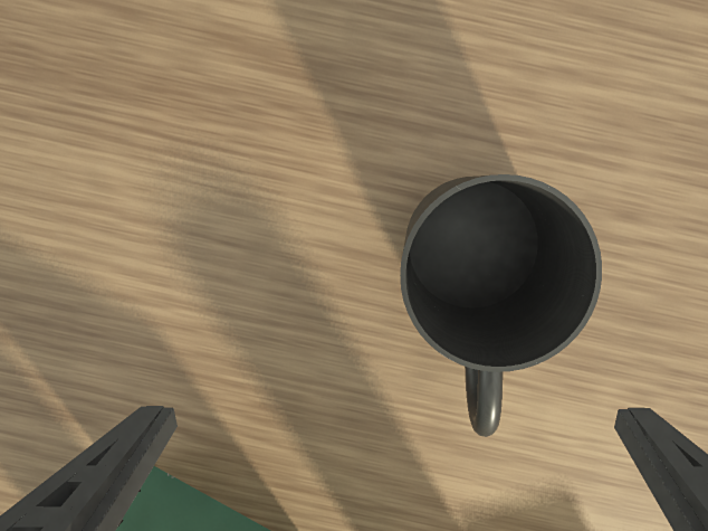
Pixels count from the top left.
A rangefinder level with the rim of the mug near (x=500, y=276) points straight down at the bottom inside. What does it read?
3.3 in.
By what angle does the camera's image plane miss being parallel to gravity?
78 degrees.
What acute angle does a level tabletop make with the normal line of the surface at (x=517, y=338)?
0 degrees.
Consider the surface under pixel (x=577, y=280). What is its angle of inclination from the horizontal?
90 degrees.
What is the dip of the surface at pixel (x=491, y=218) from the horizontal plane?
0 degrees.
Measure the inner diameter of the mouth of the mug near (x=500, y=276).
2.6 in.
